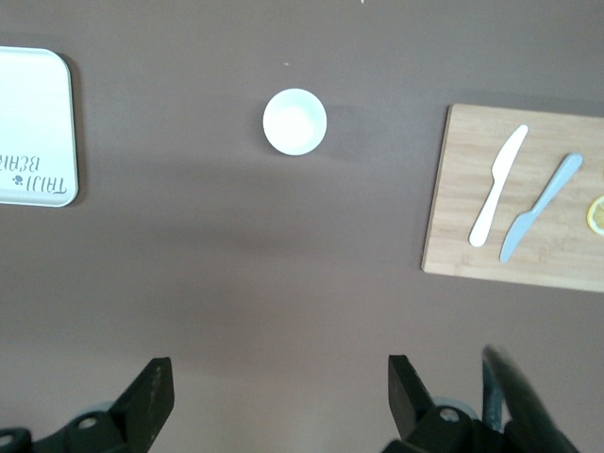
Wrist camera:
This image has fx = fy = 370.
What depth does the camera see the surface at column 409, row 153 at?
about 0.510m

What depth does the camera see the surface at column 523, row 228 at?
about 0.510m

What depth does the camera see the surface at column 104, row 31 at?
about 0.498m

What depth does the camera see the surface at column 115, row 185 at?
about 0.543m

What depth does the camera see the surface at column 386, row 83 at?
about 0.493m

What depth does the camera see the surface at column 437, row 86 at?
about 0.490m

